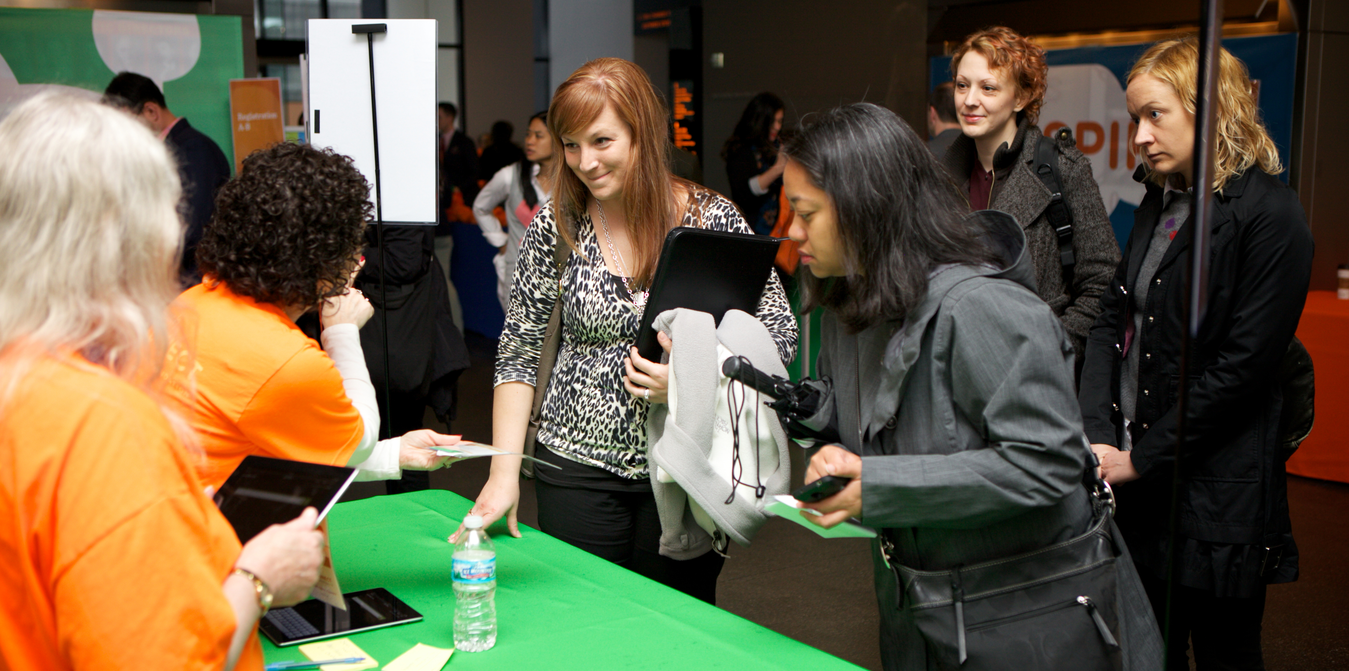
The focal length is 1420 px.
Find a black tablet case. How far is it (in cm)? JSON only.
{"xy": [706, 277], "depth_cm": 228.6}
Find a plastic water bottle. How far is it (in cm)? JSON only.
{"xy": [475, 587], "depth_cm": 192.7}
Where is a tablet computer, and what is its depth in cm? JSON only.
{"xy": [336, 619], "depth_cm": 204.7}
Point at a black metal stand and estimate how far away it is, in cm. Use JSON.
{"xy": [379, 222], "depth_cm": 278.2}
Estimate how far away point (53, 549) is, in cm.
138.4
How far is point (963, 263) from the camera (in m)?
1.867
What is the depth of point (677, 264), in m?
2.248
